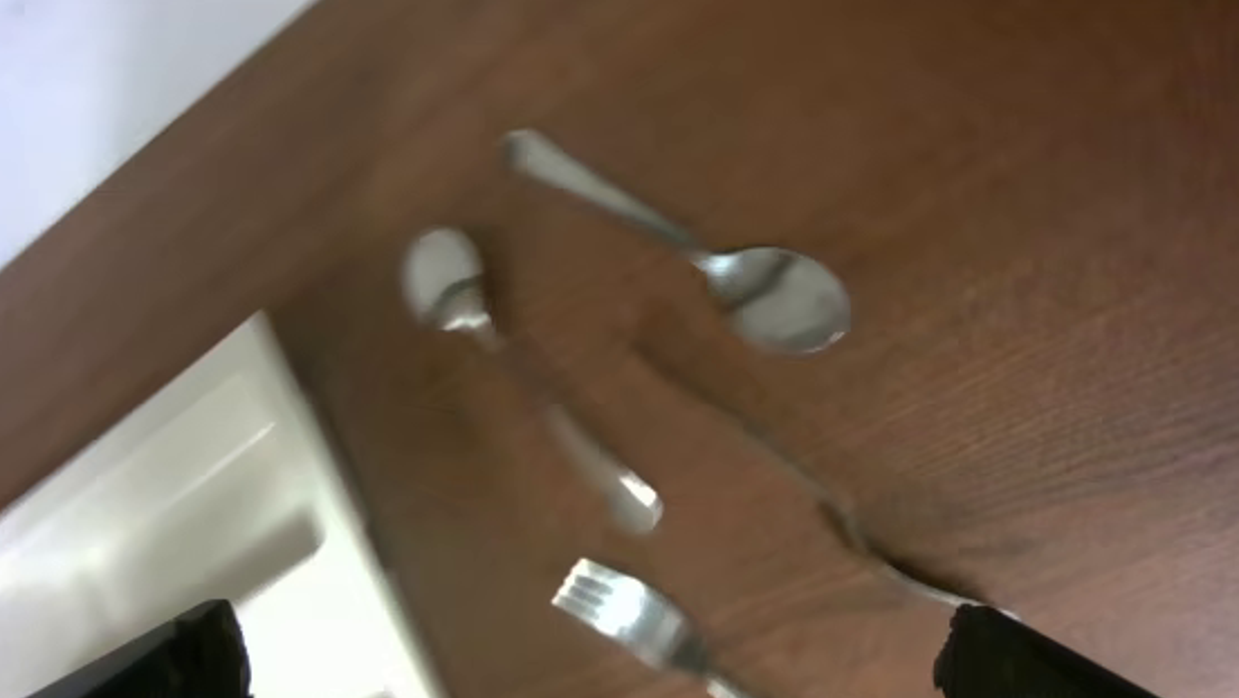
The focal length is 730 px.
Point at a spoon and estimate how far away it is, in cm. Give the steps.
Pixel: (443, 286)
Endpoints: (416, 241), (629, 530)
Apparent size = √((629 − 416)² + (530 − 241)²) = 359 px
True size ≈ 17.8 cm
Depth = focal length × true size / apparent size = 730 × 17.8 / 359 = 36.2 cm
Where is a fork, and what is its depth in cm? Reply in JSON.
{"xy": [602, 598], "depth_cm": 32.9}
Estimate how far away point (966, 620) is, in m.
0.092
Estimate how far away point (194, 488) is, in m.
0.413
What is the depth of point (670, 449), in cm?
32.5
